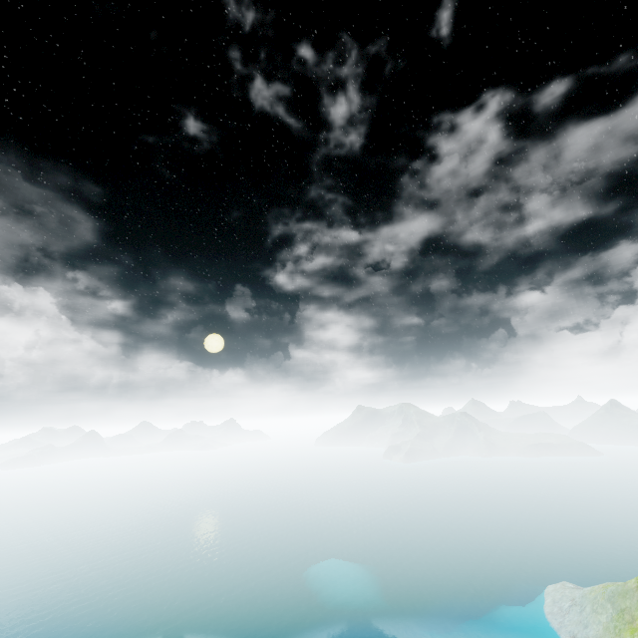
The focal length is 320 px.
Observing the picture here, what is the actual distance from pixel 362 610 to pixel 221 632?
36129mm

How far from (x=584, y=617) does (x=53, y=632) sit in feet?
386

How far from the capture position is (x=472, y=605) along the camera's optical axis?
2995 inches

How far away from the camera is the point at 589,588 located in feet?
200

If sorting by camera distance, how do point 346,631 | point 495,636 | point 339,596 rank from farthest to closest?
point 339,596
point 346,631
point 495,636

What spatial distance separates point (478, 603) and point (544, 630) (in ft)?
66.5

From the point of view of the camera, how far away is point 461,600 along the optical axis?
79.9 metres

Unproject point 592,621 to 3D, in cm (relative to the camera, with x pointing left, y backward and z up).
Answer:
(-4764, -5553, -5267)

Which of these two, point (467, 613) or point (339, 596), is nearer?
point (467, 613)

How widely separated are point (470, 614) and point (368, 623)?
2320 cm

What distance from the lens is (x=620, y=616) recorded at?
52625 mm

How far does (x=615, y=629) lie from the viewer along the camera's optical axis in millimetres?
51812

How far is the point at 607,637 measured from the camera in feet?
171

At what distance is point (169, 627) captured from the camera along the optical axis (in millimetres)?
79875

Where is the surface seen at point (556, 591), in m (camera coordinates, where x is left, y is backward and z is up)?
(-50.40, -67.62, -57.80)

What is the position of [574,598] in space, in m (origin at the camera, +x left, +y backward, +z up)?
(-49.72, -62.03, -54.37)

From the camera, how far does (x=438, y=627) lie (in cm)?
6900

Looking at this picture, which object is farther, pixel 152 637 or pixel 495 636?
pixel 152 637

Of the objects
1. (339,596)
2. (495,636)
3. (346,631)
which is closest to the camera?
(495,636)

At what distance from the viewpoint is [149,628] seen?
256 ft

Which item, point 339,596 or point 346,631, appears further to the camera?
point 339,596

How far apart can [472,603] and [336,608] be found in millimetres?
32775

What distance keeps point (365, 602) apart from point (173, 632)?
47.5 m
